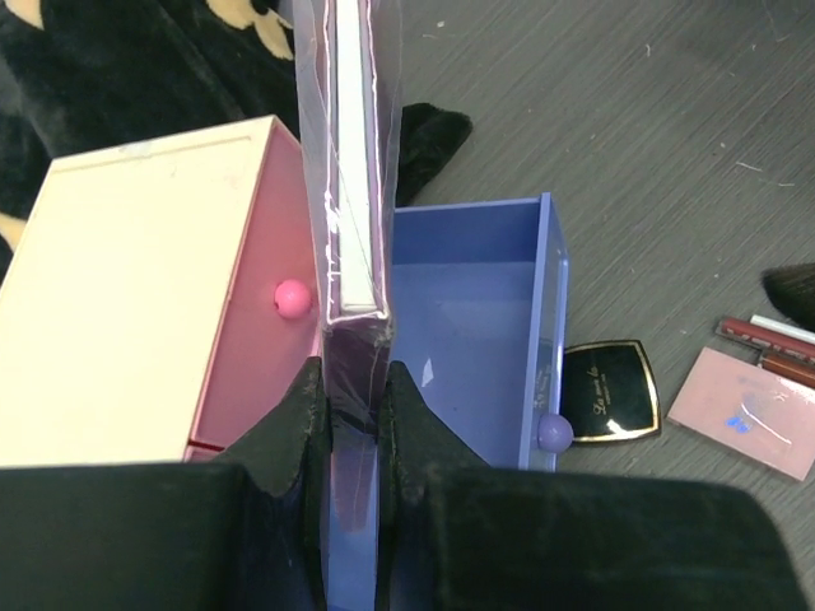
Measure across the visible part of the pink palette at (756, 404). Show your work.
Actual span ≈ 5.0 cm
Edge pixels: (736, 449), (771, 374)
Span in the image = √((771 − 736)² + (449 − 374)²) = 83 px
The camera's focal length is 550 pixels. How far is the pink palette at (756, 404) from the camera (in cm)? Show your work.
Depth = focal length × actual span / span in the image = 550 × 5.0 / 83 = 33.1 cm
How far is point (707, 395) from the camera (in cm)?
33.6
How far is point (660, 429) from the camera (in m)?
0.338
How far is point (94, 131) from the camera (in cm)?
38.2
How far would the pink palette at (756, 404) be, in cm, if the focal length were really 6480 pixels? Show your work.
Depth = focal length × actual span / span in the image = 6480 × 5.0 / 83 = 390.4 cm
